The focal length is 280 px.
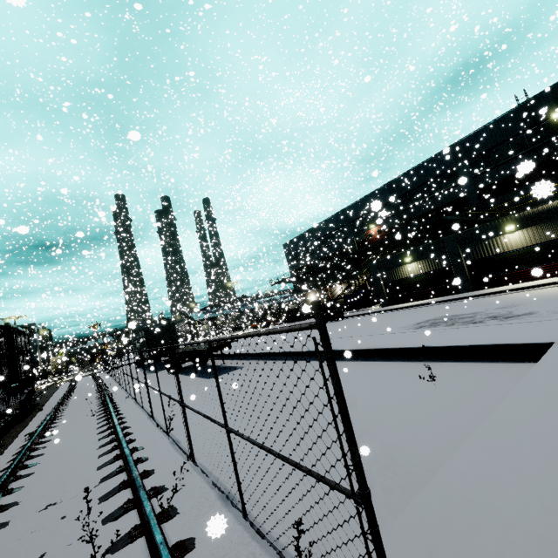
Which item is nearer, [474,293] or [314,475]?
[314,475]

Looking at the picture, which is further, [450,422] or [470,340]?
[470,340]

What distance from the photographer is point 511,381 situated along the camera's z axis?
19.2 feet

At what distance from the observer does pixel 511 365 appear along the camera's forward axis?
6.71 m

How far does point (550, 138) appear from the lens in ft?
78.3

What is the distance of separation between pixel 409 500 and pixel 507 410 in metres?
2.02

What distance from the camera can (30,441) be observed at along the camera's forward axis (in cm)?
808

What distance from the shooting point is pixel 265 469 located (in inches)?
164

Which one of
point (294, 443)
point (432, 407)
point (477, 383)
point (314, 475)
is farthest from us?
point (477, 383)

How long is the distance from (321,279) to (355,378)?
39.8m

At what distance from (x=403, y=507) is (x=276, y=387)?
731cm

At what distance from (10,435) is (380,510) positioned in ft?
48.6

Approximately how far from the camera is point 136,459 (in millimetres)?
5277

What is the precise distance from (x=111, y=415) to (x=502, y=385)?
446 inches

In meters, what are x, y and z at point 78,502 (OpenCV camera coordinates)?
(-3.16, 3.52, 4.39)

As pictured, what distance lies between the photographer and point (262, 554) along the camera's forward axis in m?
2.62

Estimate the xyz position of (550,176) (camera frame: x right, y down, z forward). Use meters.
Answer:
(23.45, -8.85, 24.09)

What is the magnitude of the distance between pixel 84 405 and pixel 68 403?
3211 mm

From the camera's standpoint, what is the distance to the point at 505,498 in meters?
2.49

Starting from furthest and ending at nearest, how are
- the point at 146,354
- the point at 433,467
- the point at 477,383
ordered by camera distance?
1. the point at 146,354
2. the point at 477,383
3. the point at 433,467

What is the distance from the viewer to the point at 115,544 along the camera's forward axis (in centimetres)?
317

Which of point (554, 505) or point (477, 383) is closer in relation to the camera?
point (554, 505)

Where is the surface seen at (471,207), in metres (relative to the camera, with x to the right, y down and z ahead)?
(18.38, -6.79, 26.67)
